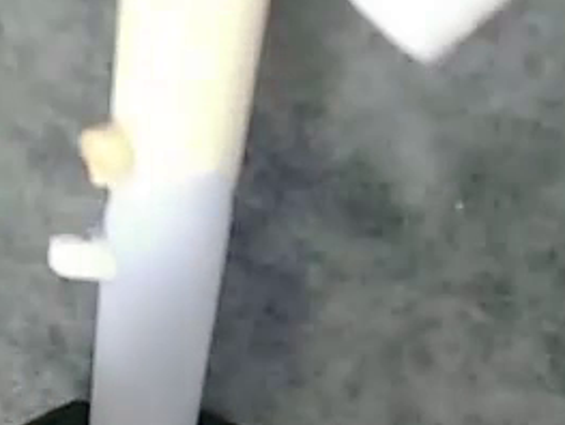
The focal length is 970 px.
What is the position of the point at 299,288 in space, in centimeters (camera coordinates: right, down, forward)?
(0.2, 0.9, 10.9)

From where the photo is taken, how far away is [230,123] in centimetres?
8.7

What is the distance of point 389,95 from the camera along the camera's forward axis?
0.323 ft

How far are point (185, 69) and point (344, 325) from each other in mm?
41

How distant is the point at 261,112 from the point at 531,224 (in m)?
0.031

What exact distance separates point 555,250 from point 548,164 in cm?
1.0

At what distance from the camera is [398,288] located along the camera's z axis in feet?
0.357

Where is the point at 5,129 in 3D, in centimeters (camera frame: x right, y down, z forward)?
(-2.9, -0.9, 10.1)

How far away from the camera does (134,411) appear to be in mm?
104

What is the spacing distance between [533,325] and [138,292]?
4.5cm

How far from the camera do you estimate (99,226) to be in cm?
10.4

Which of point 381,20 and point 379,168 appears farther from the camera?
point 379,168

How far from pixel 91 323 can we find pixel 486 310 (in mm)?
45

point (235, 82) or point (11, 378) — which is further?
point (11, 378)

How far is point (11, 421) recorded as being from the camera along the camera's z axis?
12.0 centimetres

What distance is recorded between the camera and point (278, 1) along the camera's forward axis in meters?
0.094

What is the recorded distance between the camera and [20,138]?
3.99 inches

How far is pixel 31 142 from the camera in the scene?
102 mm

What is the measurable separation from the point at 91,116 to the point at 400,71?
0.104ft

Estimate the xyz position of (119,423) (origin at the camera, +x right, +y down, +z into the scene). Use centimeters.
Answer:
(-1.8, 2.4, 10.6)

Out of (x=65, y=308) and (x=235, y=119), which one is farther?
(x=65, y=308)
